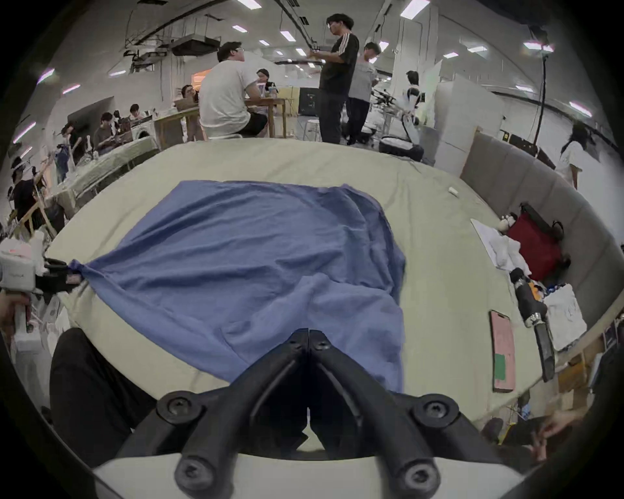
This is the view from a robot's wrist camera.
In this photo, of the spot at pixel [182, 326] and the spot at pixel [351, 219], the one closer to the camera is the spot at pixel [182, 326].
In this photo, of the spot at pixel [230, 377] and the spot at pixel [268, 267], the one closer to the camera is the spot at pixel [230, 377].
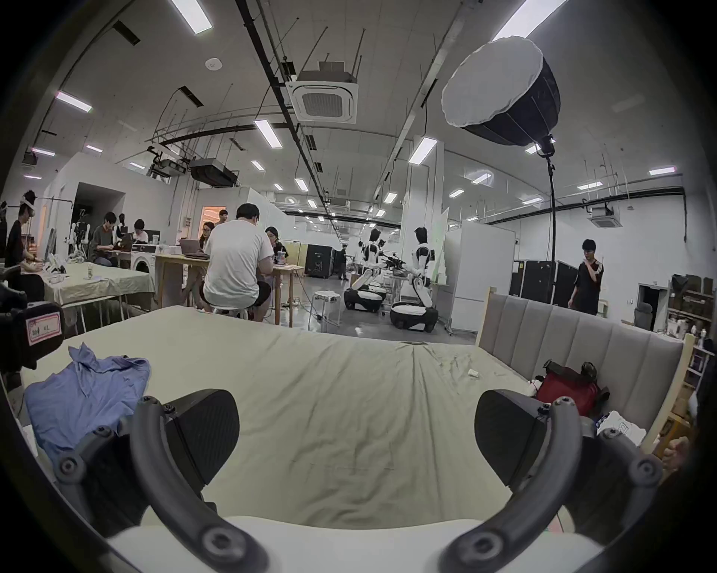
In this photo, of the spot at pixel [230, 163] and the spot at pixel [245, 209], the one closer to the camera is the spot at pixel [245, 209].
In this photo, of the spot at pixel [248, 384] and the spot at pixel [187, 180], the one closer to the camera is the spot at pixel [248, 384].
